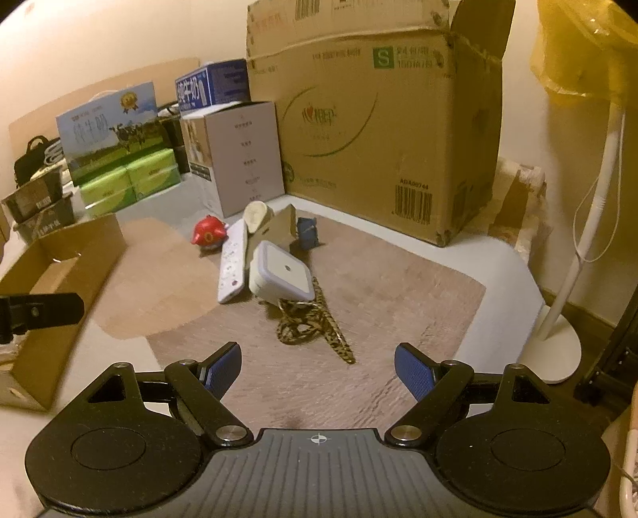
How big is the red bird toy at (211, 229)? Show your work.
Physical size ≈ 4.8 cm
Edge pixels: (200, 249), (218, 218)
Size in the image = √((218 - 200)² + (249 - 218)²) = 36 px
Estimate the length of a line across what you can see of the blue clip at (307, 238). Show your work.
Physical size ≈ 4.3 cm
Edge pixels: (305, 217), (309, 250)
Size in the image = √((309 - 305)² + (250 - 217)²) = 33 px
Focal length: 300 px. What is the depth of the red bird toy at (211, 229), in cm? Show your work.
Distance = focal length · physical size / size in the image = 300 · 4.8 / 36 = 40.0 cm
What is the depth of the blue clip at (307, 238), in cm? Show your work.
Distance = focal length · physical size / size in the image = 300 · 4.3 / 33 = 39.1 cm
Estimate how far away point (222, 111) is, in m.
0.396
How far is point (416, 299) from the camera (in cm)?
29.5
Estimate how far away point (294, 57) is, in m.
0.364
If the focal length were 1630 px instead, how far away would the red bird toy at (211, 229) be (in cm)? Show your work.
Distance = focal length · physical size / size in the image = 1630 · 4.8 / 36 = 217.3 cm
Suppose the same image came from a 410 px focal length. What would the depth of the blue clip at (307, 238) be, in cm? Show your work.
Distance = focal length · physical size / size in the image = 410 · 4.3 / 33 = 53.4 cm
